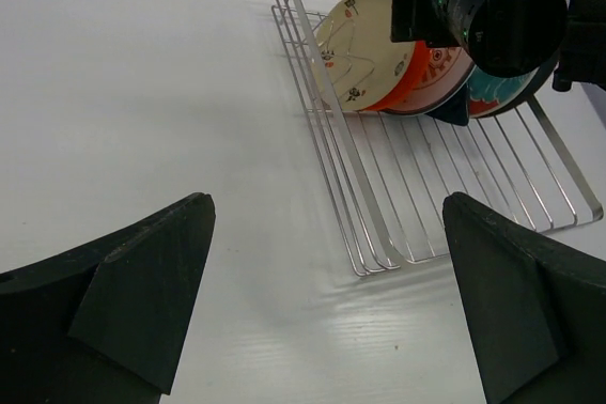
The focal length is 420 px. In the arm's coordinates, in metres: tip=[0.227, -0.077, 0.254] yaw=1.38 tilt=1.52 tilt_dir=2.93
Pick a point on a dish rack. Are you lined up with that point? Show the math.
Dish rack: at (390, 168)
Spot straight below the gripper: (210, 339)
Error right in the image ≈ 0.182 m
Error up in the image ≈ 0.214 m
Image right, in the arm's axes = (cos(yaw), sin(yaw)) = (cos(1.38), sin(1.38)) = (0.190, 0.982)
Image up, in the arm's axes = (-sin(yaw), cos(yaw)) = (-0.982, 0.190)
Move = error right × image right + error up × image up = 0.182 × (0.190, 0.982) + 0.214 × (-0.982, 0.190) = (-0.176, 0.219) m
Target = tip + move = (0.227, -0.077) + (-0.176, 0.219) = (0.051, 0.142) m
Distance to move = √((-0.176)² + 0.219²) = 0.281 m
Lined up (within 0.02 m)? 0.281 ≥ 0.02, so no
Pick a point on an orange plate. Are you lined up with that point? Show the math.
Orange plate: at (419, 62)
Spot straight below the gripper: (210, 339)
Error right in the image ≈ 0.153 m
Error up in the image ≈ 0.269 m
Image right, in the arm's axes = (cos(yaw), sin(yaw)) = (cos(1.38), sin(1.38)) = (0.190, 0.982)
Image up, in the arm's axes = (-sin(yaw), cos(yaw)) = (-0.982, 0.190)
Move = error right × image right + error up × image up = 0.153 × (0.190, 0.982) + 0.269 × (-0.982, 0.190) = (-0.235, 0.201) m
Target = tip + move = (0.227, -0.077) + (-0.235, 0.201) = (-0.008, 0.124) m
Distance to move = √((-0.235)² + 0.201²) = 0.309 m
Lined up (within 0.02 m)? 0.309 ≥ 0.02, so no
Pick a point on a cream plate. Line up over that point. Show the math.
Cream plate: at (364, 62)
Spot straight below the gripper: (210, 339)
Error right in the image ≈ 0.111 m
Error up in the image ≈ 0.299 m
Image right, in the arm's axes = (cos(yaw), sin(yaw)) = (cos(1.38), sin(1.38)) = (0.190, 0.982)
Image up, in the arm's axes = (-sin(yaw), cos(yaw)) = (-0.982, 0.190)
Move = error right × image right + error up × image up = 0.111 × (0.190, 0.982) + 0.299 × (-0.982, 0.190) = (-0.273, 0.166) m
Target = tip + move = (0.227, -0.077) + (-0.273, 0.166) = (-0.046, 0.089) m
Distance to move = √((-0.273)² + 0.166²) = 0.320 m
Lined up to begin with (within 0.02 m)? 0.320 ≥ 0.02, so no
